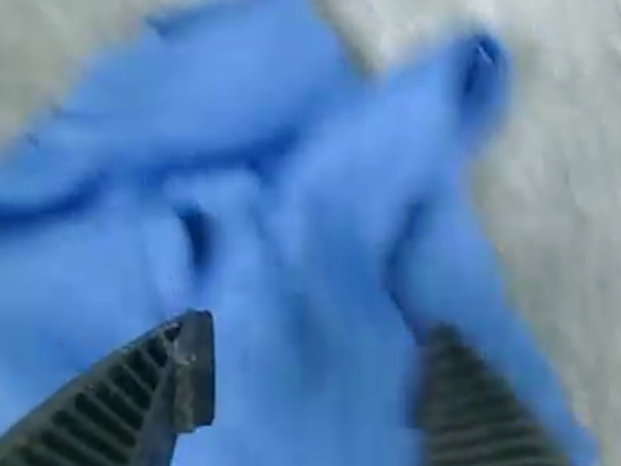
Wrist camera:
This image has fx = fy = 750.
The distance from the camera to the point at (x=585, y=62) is 8.0 inches.
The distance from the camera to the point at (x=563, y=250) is 8.4 inches.
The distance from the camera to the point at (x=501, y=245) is 8.3 inches.
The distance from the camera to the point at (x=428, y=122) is 7.6 inches.
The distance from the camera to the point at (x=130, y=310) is 7.4 inches.
